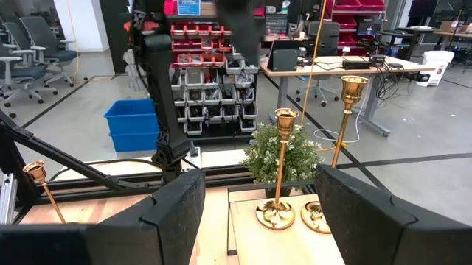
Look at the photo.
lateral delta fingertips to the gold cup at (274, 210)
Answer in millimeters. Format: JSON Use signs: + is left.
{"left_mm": -54}
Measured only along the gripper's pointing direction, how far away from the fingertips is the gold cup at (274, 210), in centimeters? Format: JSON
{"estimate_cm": 24.1}
